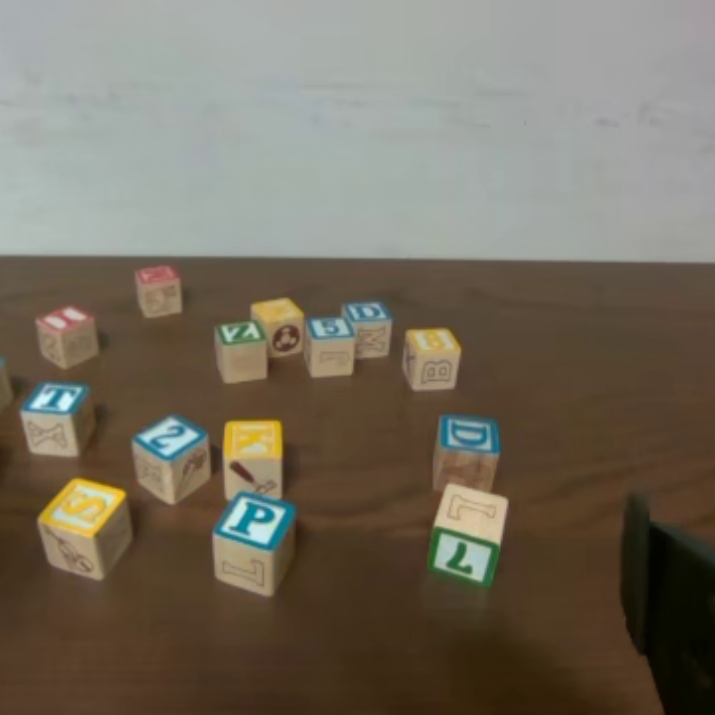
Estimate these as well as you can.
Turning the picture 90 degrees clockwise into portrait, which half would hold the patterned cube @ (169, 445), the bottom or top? top
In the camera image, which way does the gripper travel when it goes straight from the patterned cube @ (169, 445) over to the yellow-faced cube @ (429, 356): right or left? right
